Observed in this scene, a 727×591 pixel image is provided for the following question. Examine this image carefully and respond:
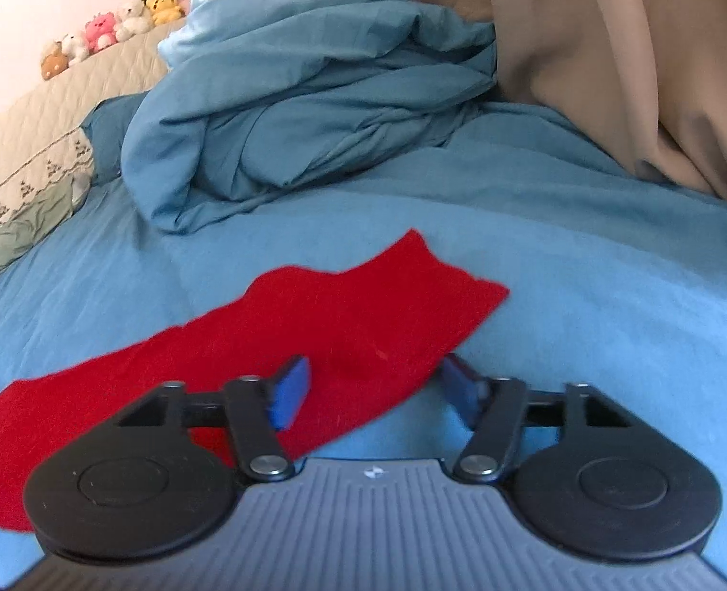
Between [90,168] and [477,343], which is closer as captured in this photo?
[477,343]

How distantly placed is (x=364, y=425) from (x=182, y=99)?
1.156ft

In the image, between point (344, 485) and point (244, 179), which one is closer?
point (344, 485)

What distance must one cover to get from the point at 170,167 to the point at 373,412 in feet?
1.05

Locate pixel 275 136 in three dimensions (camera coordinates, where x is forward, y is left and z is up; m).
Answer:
(0.333, 0.091, 0.163)

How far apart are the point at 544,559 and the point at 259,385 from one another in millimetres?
82

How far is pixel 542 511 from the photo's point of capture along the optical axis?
45mm

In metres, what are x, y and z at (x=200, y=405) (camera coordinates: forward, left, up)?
(0.083, 0.043, -0.029)

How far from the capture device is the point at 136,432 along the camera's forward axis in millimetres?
63

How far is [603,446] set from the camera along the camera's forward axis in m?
0.06

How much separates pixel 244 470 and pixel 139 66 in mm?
1763

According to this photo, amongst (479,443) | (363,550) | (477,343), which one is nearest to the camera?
(363,550)

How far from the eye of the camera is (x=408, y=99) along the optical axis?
0.39 metres

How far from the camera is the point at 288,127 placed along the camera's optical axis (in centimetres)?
33.3

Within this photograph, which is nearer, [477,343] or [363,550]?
[363,550]

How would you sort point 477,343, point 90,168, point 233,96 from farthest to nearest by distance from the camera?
point 90,168 > point 233,96 > point 477,343

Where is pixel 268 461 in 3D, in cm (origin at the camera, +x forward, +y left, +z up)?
(6.2, 1.8, -3.2)

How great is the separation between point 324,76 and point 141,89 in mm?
1357

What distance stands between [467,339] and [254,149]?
299 millimetres

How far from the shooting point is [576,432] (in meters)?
0.06

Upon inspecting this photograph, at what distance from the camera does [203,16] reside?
35.1cm

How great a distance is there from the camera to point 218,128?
12.71 inches

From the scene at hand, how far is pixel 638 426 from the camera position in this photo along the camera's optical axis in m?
0.06
